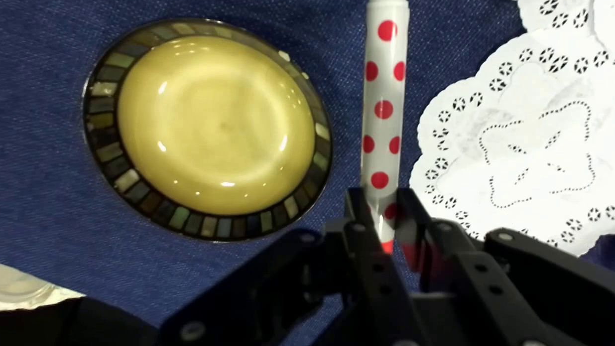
does the camera sit more than 0.2 meters from the bowl at (222, 126)
Answer: yes
Pick the nearer of the spot at (473, 223) and the spot at (328, 14).
Answer: the spot at (328, 14)
The spot at (102, 243) — depth?
Answer: 0.420 meters
Checking: how far is the spot at (244, 192) from my camera right now?
Answer: 0.360 meters
Depth reading at the spot at (79, 41)?
Answer: 0.310 meters
